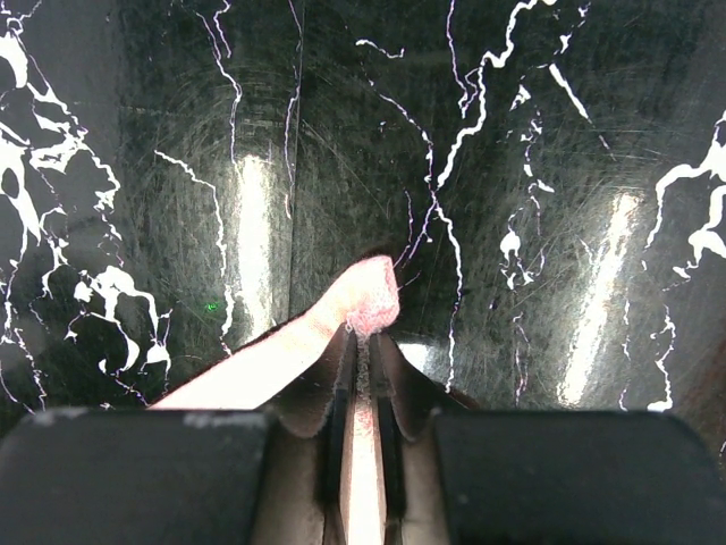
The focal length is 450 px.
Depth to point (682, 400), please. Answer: About 150mm.
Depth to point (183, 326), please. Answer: About 159mm.
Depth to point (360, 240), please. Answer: About 140mm.
